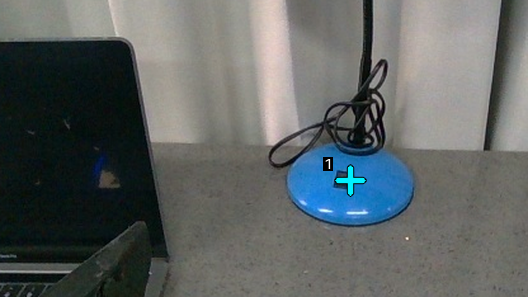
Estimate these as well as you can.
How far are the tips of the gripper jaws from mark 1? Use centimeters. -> The distance from the fingertips to mark 1 is 42.8 cm.
